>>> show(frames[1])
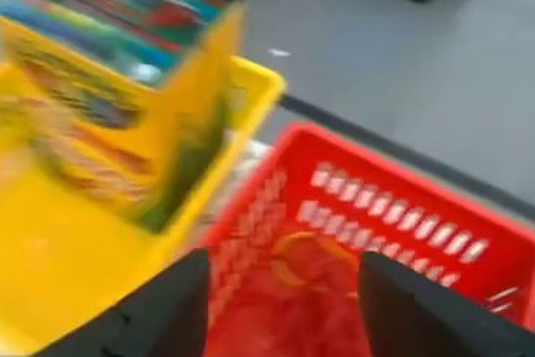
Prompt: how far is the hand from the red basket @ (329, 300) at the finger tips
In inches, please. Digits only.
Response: 4.4

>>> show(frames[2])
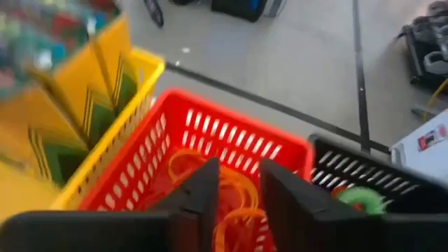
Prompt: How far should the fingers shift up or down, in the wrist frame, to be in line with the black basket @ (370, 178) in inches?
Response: down: 1.7

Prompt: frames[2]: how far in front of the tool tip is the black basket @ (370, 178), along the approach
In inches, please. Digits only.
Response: 2.2

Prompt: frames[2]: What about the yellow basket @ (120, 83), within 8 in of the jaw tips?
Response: Yes

